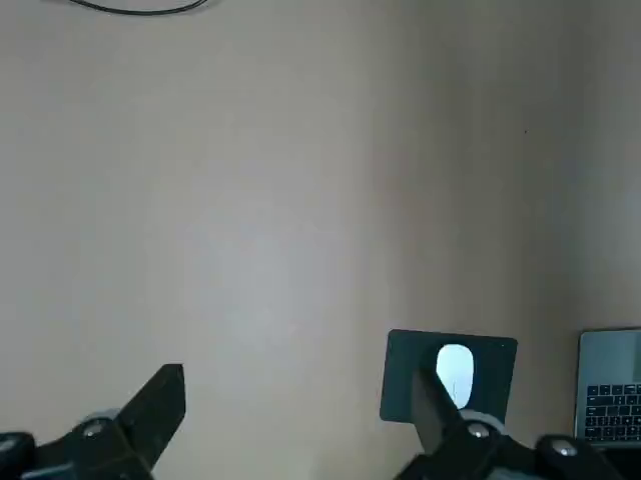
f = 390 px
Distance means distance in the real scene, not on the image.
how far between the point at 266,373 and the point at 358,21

Around 0.555 m

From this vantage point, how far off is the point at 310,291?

Around 0.613 m

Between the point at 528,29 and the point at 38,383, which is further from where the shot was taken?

The point at 38,383

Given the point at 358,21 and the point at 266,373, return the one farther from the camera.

The point at 266,373

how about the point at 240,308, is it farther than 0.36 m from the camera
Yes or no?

Yes

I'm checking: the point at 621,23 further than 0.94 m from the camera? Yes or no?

No

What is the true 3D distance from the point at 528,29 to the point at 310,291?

Around 0.491 m

